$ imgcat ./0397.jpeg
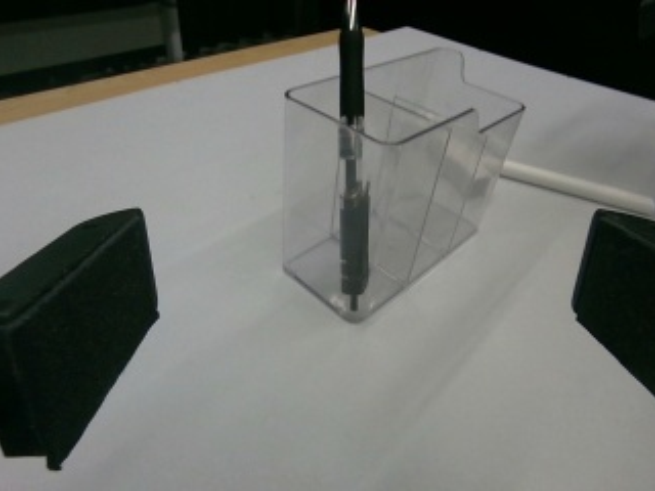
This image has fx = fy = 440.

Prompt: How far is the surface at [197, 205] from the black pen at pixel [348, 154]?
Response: 6.0 in

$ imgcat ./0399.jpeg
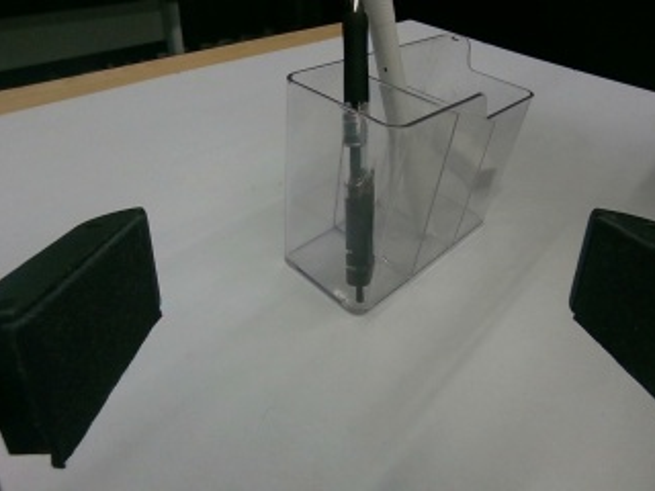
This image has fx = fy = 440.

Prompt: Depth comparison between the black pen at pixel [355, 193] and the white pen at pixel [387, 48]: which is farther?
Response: The white pen

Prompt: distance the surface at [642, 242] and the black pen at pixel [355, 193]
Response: 4.9 in

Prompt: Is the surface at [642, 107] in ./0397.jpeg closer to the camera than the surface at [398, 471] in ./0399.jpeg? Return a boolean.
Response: False

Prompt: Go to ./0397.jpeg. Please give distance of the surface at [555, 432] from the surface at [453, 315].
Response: 2.8 in

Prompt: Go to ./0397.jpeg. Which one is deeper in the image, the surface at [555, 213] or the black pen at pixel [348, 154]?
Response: The surface at [555, 213]

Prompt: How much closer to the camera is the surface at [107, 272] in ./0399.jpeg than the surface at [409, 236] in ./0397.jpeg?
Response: 5.5 in

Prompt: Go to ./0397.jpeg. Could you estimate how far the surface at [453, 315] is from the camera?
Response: 9.3 in

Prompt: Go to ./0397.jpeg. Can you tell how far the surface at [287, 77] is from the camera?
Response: 19.0 in

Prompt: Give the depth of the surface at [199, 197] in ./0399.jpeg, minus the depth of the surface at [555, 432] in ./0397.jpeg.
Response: 3.9 in

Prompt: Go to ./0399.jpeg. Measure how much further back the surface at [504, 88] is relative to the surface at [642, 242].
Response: 6.9 in

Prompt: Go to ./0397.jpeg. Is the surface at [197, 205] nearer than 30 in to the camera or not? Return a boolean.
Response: True

